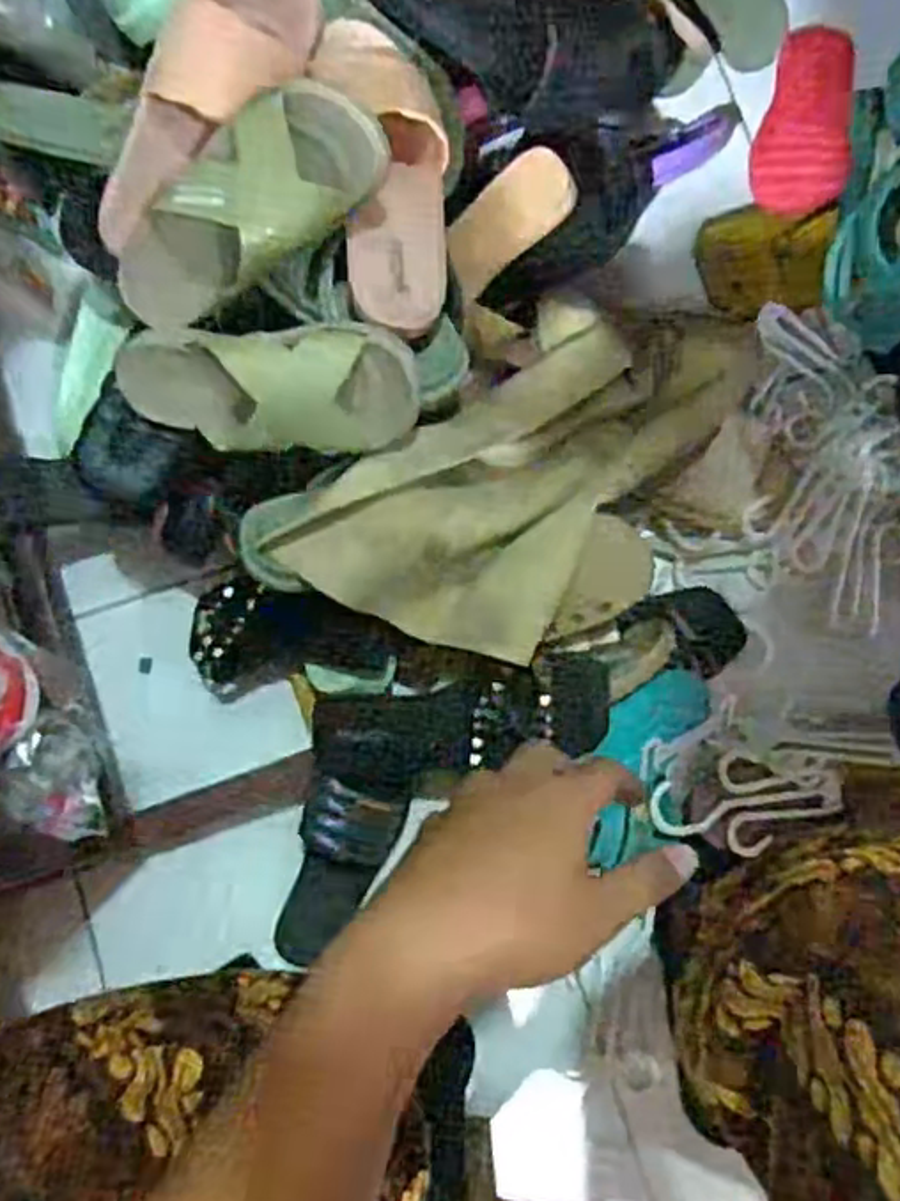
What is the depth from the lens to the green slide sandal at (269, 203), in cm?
65.3
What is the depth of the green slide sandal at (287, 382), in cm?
67.9
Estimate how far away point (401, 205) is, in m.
0.644
